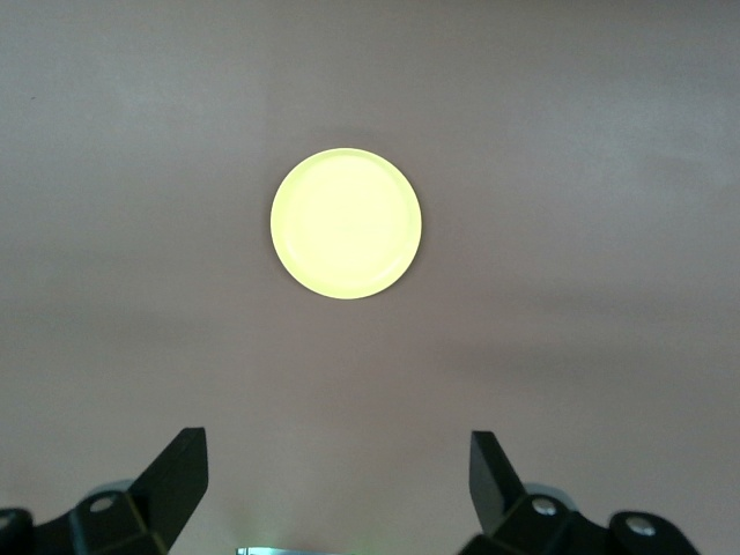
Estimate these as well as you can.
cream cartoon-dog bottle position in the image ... Cream cartoon-dog bottle not found
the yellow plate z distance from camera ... 56 cm
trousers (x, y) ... Not found
